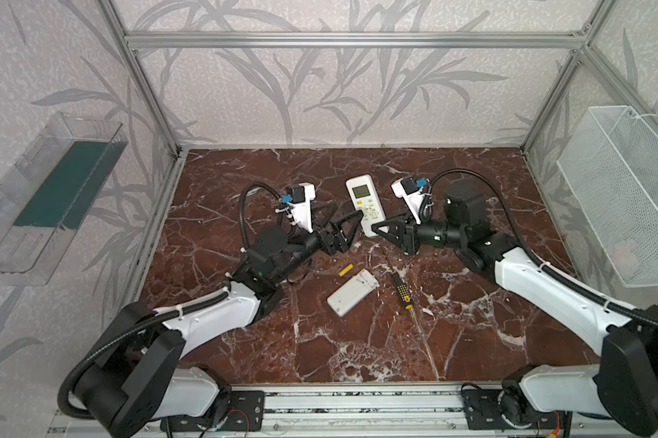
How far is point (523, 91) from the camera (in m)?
1.14
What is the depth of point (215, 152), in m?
1.26
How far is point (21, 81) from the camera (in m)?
0.68
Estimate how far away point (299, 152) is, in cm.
124.0
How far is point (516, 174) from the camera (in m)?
1.19
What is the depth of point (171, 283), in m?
0.94
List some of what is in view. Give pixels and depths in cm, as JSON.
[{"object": "black yellow screwdriver", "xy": [405, 295], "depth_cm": 89.6}, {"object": "pink object in basket", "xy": [627, 262], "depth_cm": 74.7}]
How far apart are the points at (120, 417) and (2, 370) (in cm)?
41.3
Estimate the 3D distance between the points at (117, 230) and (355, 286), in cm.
64.3
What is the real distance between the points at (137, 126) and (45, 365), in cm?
63.0
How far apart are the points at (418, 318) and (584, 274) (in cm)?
50.1
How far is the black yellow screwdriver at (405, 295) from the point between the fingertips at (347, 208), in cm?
28.8
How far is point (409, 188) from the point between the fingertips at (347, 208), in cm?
13.9
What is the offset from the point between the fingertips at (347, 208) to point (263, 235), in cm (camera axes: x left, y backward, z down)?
15.0, 14.2, 3.5
